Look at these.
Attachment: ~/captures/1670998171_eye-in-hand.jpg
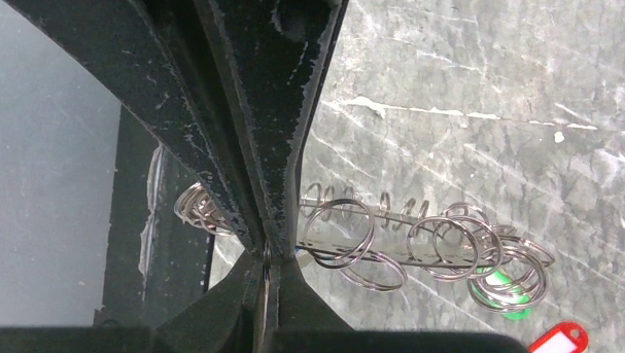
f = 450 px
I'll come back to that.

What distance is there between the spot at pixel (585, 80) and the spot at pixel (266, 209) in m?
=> Roughly 0.294 m
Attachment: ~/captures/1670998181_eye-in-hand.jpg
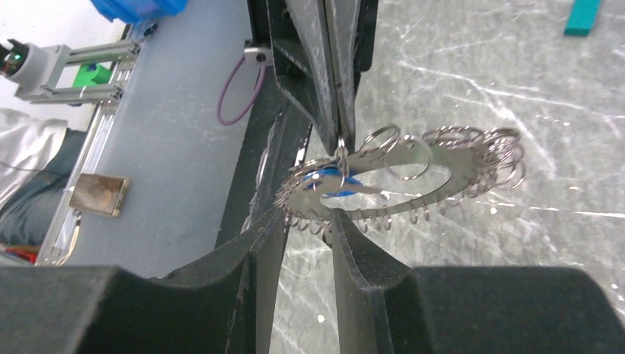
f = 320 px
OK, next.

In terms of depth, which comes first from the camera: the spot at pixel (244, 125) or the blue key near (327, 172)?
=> The blue key near (327, 172)
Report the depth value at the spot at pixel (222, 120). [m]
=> Roughly 0.572 m
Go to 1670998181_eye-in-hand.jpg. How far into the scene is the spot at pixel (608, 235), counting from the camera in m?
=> Roughly 0.316 m
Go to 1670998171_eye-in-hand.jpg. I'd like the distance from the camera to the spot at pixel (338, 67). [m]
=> Roughly 0.365 m
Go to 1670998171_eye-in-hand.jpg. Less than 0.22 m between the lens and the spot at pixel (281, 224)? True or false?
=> True
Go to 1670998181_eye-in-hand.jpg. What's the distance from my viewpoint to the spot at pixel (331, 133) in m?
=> Roughly 0.138 m
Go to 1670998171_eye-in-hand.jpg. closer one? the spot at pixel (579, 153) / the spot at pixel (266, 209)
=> The spot at pixel (266, 209)
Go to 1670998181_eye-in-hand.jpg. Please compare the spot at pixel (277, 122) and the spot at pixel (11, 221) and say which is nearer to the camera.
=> The spot at pixel (277, 122)
